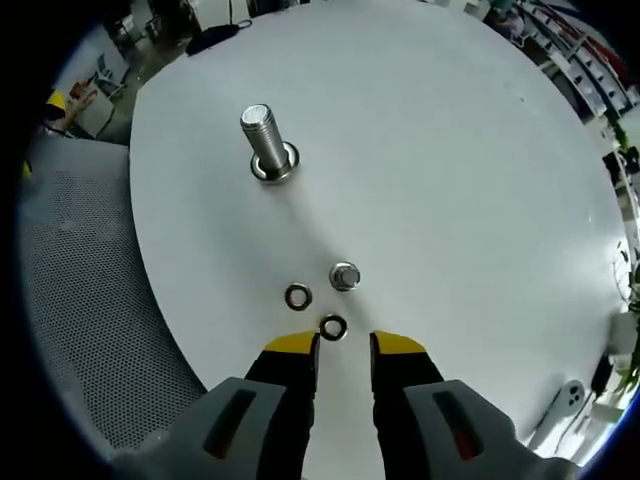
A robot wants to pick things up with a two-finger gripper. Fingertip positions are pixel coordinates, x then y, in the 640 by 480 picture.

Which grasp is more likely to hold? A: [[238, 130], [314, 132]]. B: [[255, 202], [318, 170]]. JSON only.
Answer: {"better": "A", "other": "misses"}

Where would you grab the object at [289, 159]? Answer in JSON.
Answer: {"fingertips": [[239, 159], [297, 132]]}

